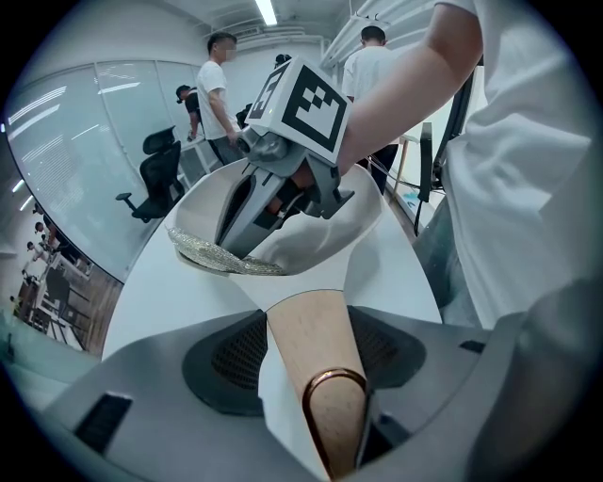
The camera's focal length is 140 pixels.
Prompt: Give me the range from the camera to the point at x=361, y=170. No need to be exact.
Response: 23 cm.

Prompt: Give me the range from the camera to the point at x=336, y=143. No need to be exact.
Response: 10 cm.

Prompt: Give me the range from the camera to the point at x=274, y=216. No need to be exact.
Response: 13 cm.

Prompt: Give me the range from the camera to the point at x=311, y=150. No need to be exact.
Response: 10 cm.

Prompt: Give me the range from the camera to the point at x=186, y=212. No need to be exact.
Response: 18 cm.

